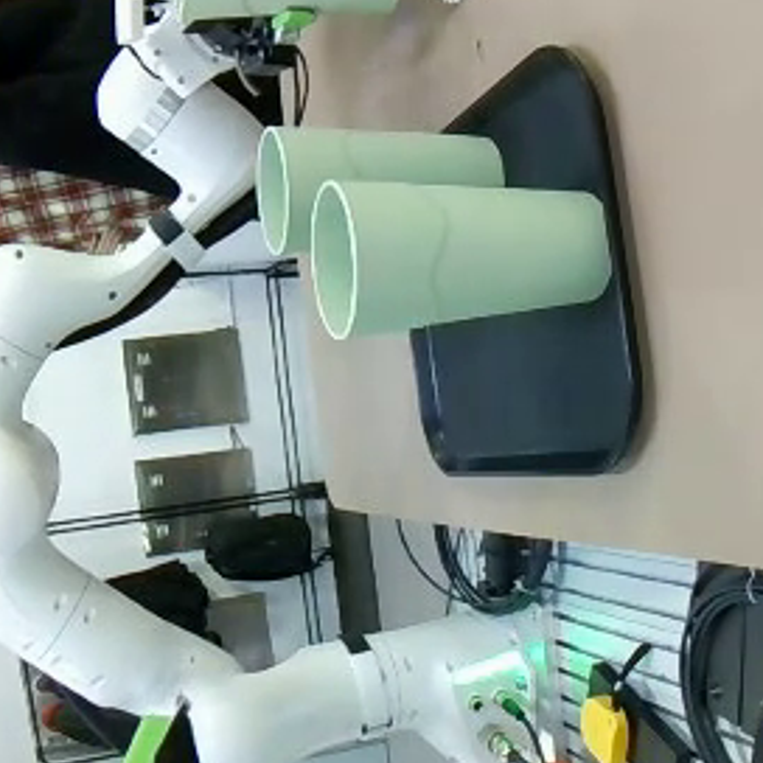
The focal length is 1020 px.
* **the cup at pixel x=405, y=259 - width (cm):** 7.2
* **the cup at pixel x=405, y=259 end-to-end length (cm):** 17.1
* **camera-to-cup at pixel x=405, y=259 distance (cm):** 51.3
